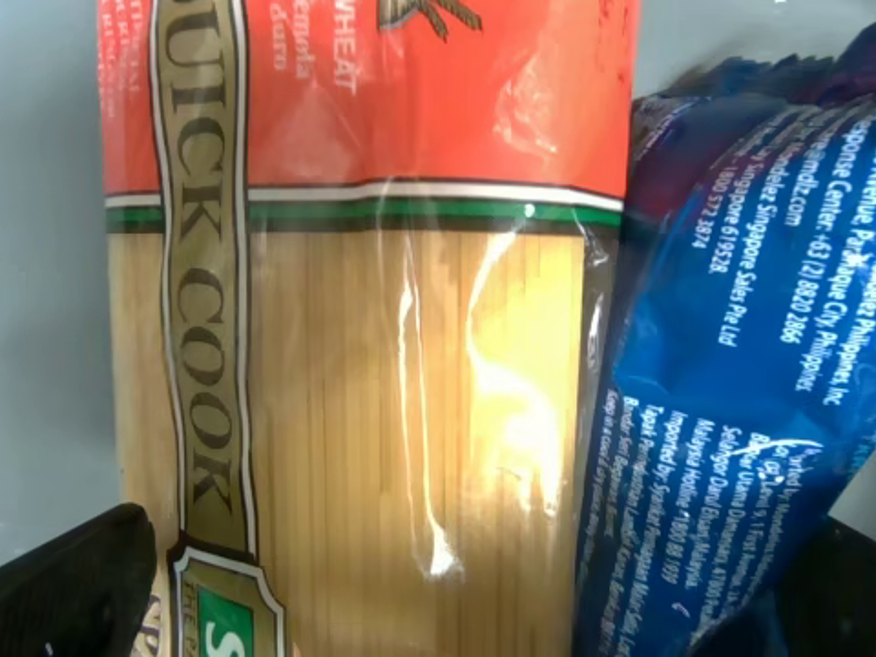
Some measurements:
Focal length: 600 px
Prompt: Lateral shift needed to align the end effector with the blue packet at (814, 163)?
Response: Right by 4.2 centimetres.

